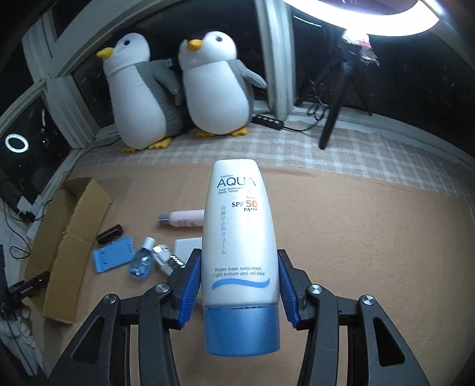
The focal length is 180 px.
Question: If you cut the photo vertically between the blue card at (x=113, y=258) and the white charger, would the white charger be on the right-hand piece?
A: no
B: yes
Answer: B

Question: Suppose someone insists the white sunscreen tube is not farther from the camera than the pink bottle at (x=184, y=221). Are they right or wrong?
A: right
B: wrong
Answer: A

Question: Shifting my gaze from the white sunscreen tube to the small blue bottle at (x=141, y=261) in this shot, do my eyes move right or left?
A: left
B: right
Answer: A

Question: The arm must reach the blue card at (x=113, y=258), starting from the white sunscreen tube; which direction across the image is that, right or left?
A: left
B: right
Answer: A

